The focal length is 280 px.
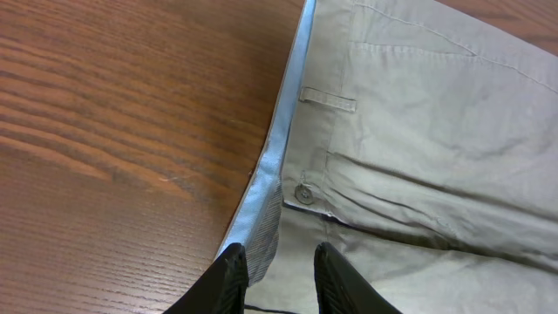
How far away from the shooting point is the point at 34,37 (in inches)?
8.11

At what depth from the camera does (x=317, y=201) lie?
0.233 metres

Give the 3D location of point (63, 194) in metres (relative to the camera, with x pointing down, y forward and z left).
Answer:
(0.026, 0.195, 0.152)

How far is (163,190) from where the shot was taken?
21.0 cm

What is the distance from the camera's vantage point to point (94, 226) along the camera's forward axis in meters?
0.196

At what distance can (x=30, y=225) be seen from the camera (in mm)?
188

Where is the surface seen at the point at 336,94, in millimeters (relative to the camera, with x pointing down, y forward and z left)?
(-56, 252, -49)

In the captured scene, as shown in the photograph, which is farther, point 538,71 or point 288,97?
point 538,71

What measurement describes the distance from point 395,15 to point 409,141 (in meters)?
0.131

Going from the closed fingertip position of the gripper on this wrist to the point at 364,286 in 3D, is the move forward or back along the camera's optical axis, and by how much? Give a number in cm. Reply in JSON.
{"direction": "back", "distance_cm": 3.0}

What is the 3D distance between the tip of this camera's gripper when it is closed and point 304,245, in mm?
136

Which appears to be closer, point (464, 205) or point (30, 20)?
point (30, 20)

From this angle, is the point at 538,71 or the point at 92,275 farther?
the point at 538,71

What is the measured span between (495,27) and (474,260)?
25.7cm

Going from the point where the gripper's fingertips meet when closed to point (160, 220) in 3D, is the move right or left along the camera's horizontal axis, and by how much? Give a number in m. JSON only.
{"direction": "left", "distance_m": 0.087}

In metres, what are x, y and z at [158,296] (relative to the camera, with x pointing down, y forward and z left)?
(0.098, 0.198, 0.087)

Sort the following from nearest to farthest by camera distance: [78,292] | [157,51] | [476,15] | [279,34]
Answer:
1. [78,292]
2. [157,51]
3. [279,34]
4. [476,15]

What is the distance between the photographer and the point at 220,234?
0.215 metres

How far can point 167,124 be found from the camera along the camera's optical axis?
21.8 centimetres

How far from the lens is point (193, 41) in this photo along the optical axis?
0.765 ft

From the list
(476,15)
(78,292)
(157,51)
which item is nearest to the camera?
(78,292)

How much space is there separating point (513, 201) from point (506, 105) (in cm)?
10.2

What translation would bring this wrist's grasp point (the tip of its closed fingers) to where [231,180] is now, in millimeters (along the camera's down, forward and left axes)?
(-16, 128, 38)

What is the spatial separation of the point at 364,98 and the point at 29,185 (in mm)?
268

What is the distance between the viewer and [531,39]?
327 mm

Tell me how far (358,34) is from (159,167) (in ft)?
0.703

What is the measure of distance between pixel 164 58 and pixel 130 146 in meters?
0.076
